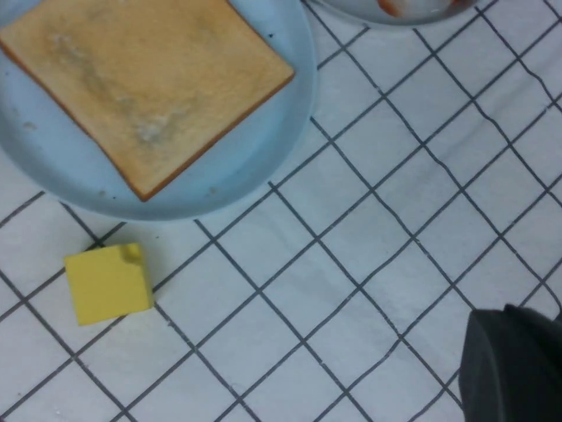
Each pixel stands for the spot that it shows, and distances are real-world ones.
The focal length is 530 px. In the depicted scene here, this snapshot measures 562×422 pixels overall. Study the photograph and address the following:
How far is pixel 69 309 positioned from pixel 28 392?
0.047 m

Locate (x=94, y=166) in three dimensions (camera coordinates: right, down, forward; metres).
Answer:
(-0.104, -0.025, 0.301)

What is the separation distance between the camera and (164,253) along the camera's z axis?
30.4 centimetres

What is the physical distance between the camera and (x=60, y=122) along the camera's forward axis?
0.987 ft

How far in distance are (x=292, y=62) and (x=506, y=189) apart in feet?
0.539

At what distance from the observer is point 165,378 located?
0.972 feet

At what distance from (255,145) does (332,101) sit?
0.191 feet

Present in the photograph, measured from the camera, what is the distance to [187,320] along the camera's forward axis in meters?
0.302

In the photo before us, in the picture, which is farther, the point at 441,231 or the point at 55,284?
the point at 441,231

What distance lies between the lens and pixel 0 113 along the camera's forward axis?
29.1 centimetres

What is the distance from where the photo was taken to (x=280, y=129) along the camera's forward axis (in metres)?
0.320

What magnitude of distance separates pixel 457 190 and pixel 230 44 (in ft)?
0.557

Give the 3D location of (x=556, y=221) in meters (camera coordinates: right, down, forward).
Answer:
(0.186, 0.007, 0.354)

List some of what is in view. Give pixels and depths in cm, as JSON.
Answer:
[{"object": "yellow cube", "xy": [107, 284], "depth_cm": 26.5}]

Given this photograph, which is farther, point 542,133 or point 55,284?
point 542,133

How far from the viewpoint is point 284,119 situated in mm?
322

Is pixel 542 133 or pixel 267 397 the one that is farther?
pixel 542 133

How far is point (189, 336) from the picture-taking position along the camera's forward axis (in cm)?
30.1
